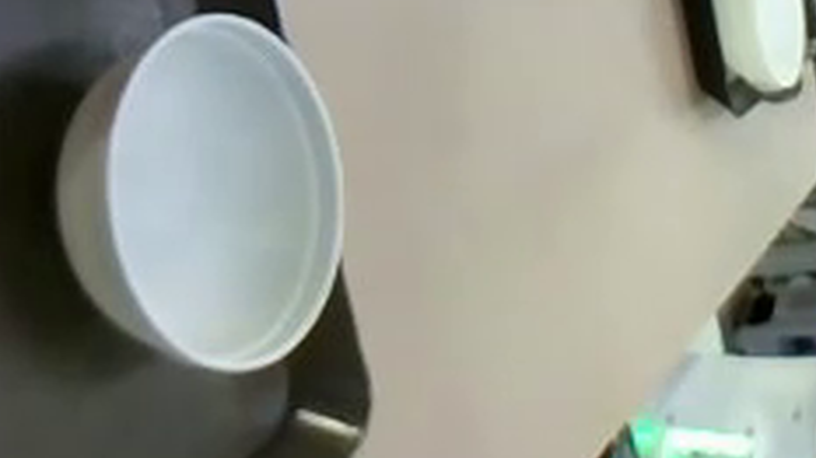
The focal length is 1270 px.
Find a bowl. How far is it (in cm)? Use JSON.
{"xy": [201, 183], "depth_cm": 42.6}
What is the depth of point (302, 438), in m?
0.466
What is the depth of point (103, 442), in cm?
40.0
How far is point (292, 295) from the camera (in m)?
0.426
